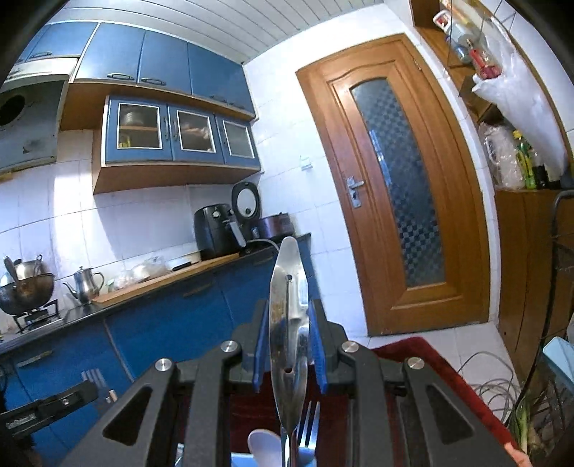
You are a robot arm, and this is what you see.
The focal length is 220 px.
Need to know the nearer one: the point at (143, 380) or the point at (126, 237). Use a full sentence. For the point at (143, 380) versus the point at (126, 237), closer to the camera is the point at (143, 380).
The point at (162, 188): how much farther than the point at (173, 326)? Use a full sentence. The additional distance from the camera to the point at (162, 188), beyond the point at (173, 326), is 53.7 centimeters.
Is the point at (382, 202) out past 58 centimeters from the camera? yes
Let me know the depth of the point at (357, 266). Use a full sentence. The point at (357, 266) lies at roughly 130.6 centimeters from the camera.
Report the depth value at the point at (442, 231). Use a full sentence. From the lens, the point at (442, 231) is about 101.1 centimeters away.
For the log: distance between the point at (442, 231) and the point at (162, 188)? Use a full sentence. Between the point at (442, 231) and the point at (162, 188), the distance is 166.3 centimeters.
